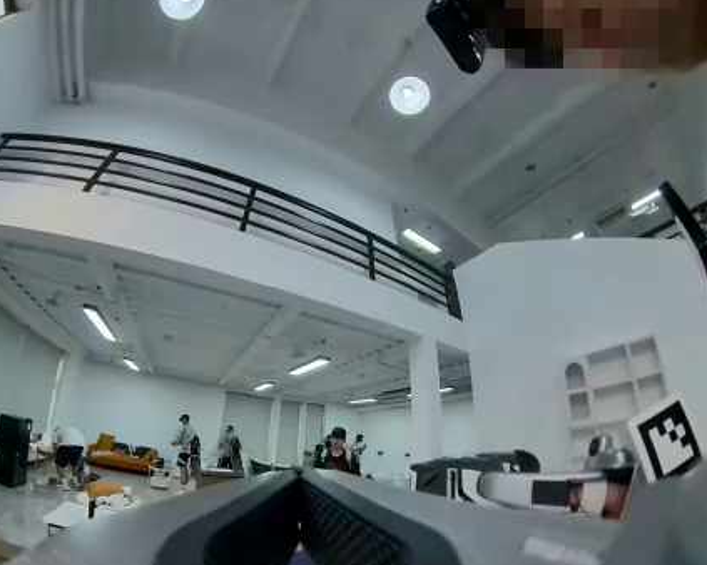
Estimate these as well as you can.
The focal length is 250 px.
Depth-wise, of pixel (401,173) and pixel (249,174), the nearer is pixel (249,174).
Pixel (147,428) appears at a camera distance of three hundred sixty-nine centimetres.
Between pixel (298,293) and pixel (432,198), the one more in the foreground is pixel (298,293).
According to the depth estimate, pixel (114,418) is three hundred thirty-four centimetres from the camera.
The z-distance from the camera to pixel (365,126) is four hundred thirty-five centimetres.
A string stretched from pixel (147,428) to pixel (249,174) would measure five hundred fifty-nine centimetres.
